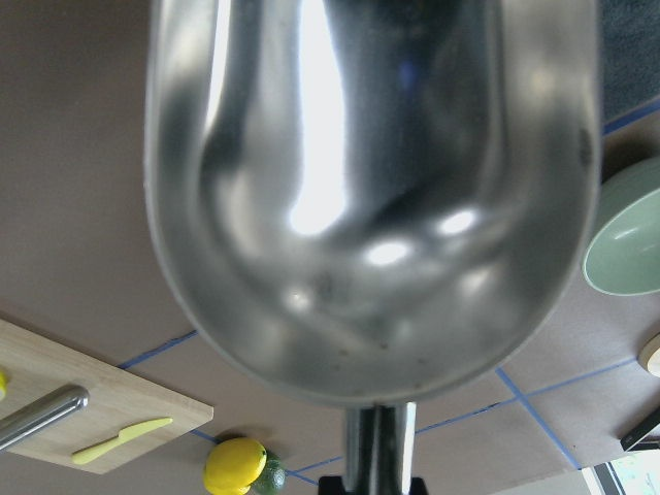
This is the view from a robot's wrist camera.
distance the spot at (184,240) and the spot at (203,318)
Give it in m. approximately 0.032 metres
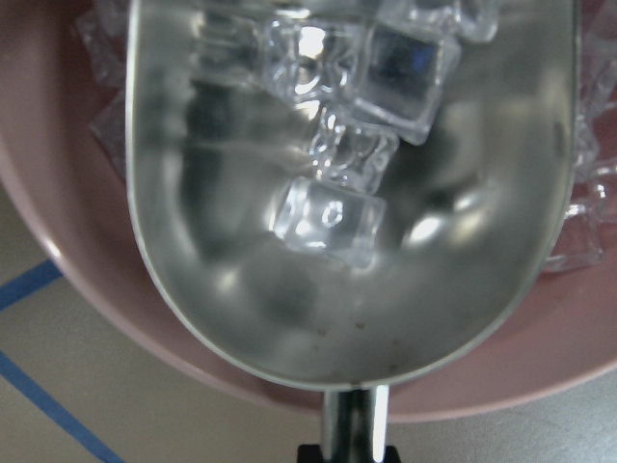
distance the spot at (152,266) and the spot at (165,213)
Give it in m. approximately 0.014 metres
